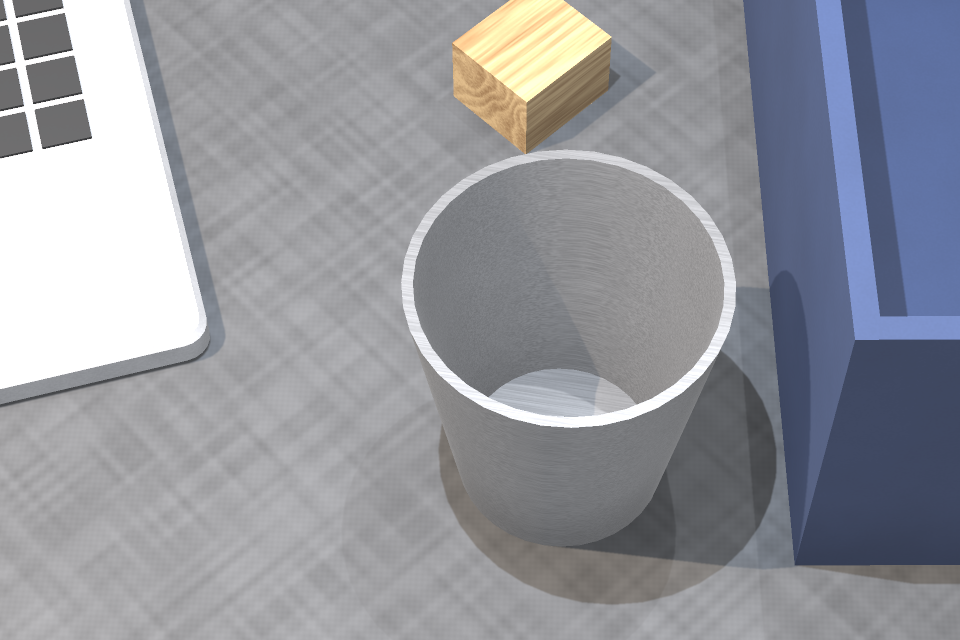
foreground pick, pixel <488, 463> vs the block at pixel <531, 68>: Pixel <488, 463>.
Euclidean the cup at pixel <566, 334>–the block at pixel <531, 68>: 9.6cm.
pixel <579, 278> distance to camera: 59.1cm.
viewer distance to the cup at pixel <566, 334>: 61.0cm.
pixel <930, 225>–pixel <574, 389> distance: 12.8cm.
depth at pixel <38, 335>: 62.0cm.
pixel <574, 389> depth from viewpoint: 61.7cm.
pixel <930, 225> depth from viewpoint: 65.0cm.
